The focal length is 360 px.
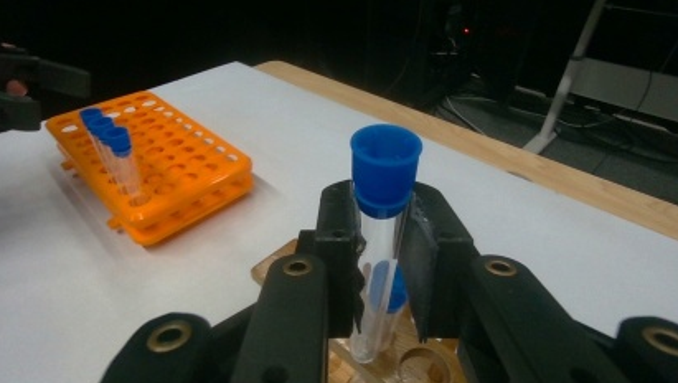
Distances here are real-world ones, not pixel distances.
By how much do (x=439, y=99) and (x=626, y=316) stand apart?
182.8 cm

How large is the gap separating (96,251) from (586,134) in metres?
2.01

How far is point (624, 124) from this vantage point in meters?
1.78

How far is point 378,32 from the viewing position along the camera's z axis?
5.165 feet

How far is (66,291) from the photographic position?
0.959ft

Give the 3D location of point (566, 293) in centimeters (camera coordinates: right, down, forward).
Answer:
(18.8, 8.4, 29.1)

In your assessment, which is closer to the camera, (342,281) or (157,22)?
(342,281)

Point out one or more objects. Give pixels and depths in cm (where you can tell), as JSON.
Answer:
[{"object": "upright blue-capped tube", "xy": [381, 207]}, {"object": "wooden rack", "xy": [406, 367], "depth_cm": 16.4}]

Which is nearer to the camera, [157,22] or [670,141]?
[157,22]

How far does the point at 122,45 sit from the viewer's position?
3.603 ft

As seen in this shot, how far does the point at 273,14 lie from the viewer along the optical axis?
5.054 feet

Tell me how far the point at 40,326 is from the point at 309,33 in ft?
5.37

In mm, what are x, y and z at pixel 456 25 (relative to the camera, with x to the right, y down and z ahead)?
(637, -901, 1934)

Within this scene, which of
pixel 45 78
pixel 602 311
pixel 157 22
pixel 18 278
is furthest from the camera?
pixel 157 22

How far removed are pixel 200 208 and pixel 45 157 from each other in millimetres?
258

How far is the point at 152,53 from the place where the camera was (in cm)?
118.0

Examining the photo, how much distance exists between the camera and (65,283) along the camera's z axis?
0.981 feet

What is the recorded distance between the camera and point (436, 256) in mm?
72
